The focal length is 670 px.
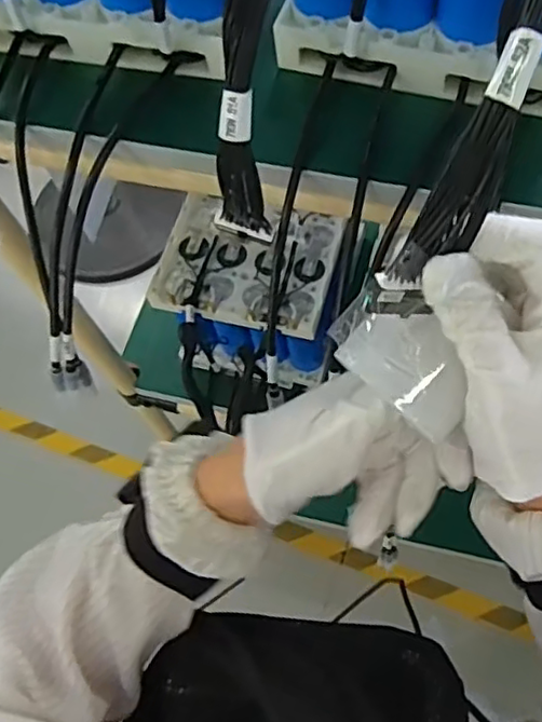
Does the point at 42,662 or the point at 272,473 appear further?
the point at 42,662

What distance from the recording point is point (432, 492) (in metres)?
0.306

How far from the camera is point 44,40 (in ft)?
1.312

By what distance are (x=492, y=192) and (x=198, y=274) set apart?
19.33 inches

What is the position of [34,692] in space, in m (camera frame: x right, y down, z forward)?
(-0.116, 0.164, 0.344)

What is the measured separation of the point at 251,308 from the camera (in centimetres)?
65.2

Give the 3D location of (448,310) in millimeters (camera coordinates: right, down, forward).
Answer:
(63, -18, 233)

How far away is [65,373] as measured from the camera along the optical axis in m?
0.427

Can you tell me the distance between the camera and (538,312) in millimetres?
238

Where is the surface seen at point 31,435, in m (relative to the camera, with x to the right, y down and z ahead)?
(-0.502, 0.159, 1.477)

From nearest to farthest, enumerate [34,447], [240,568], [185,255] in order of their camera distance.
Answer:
[240,568]
[185,255]
[34,447]

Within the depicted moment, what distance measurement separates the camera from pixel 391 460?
32.4 centimetres

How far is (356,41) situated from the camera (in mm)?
352

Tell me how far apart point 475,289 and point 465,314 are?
1.1 cm

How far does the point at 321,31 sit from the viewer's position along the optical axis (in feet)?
1.202

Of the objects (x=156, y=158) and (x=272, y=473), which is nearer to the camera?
(x=272, y=473)

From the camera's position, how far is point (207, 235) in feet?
2.268

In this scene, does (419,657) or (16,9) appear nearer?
(419,657)

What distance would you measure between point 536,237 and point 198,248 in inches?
19.59

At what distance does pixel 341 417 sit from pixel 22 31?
0.289m

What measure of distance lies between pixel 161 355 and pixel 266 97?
1.506 feet

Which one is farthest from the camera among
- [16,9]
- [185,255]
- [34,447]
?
[34,447]

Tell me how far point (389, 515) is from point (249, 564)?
7.6 centimetres
